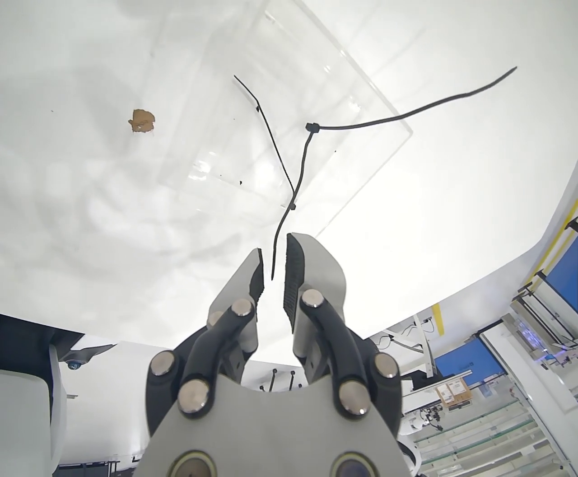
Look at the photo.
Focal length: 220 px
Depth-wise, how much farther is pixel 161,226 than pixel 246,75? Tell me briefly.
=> Pixel 161,226 is 5.1 cm farther back.
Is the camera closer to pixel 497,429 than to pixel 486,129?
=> no
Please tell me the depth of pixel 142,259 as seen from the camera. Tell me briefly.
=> Its depth is about 18.8 cm.
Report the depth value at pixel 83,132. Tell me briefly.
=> 11.7 cm or so.
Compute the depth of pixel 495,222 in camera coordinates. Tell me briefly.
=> It's roughly 31.5 cm from the lens.
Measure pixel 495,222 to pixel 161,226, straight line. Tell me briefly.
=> About 43.8 cm, straight-line.
